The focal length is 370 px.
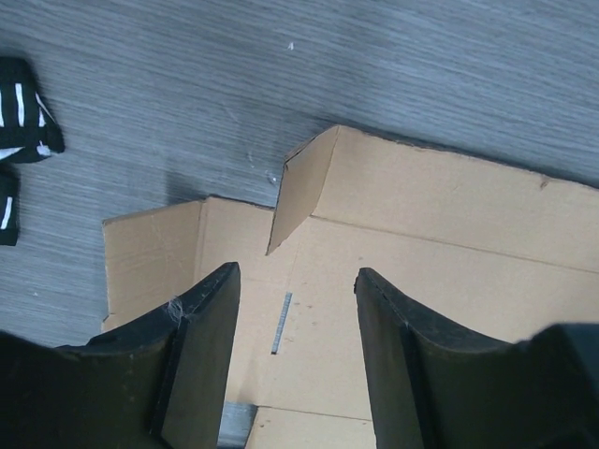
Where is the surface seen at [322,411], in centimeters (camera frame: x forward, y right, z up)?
(30.8, 1.9, -15.7)

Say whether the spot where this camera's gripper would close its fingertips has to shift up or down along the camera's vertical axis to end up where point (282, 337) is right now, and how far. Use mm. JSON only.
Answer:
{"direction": "down", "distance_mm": 66}

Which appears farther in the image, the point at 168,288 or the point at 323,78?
the point at 168,288

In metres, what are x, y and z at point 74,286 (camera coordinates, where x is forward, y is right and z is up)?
(0.250, -0.155, -0.042)

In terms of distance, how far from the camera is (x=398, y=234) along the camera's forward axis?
235 mm

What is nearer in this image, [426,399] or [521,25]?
[426,399]

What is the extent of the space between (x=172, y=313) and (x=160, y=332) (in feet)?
0.043

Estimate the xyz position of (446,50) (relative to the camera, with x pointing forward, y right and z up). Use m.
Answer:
(0.188, 0.076, 0.091)

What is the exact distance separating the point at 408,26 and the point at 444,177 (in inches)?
3.37

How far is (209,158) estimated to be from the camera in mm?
212

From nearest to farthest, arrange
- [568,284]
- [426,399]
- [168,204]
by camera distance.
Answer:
1. [426,399]
2. [168,204]
3. [568,284]

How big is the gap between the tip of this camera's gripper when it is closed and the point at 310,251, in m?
0.091

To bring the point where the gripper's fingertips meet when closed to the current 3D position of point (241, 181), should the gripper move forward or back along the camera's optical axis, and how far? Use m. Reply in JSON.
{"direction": "forward", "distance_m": 0.069}

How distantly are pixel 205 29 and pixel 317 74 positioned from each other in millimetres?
61

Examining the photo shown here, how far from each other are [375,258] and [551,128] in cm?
12.7

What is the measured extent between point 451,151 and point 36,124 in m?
0.228

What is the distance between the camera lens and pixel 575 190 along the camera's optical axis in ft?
0.732

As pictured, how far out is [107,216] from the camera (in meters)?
0.227

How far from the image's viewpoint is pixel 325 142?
19.3 centimetres

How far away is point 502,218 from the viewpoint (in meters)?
0.231

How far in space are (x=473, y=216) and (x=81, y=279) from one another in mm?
262

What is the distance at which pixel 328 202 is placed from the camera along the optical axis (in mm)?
225

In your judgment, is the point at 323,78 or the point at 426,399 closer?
the point at 426,399

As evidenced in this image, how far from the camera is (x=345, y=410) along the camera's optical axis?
12.15 inches

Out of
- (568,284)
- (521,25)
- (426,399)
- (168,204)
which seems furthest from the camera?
(568,284)

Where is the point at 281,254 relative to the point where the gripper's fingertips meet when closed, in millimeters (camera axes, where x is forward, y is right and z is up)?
(91, -10, -2)

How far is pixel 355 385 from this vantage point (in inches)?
11.65
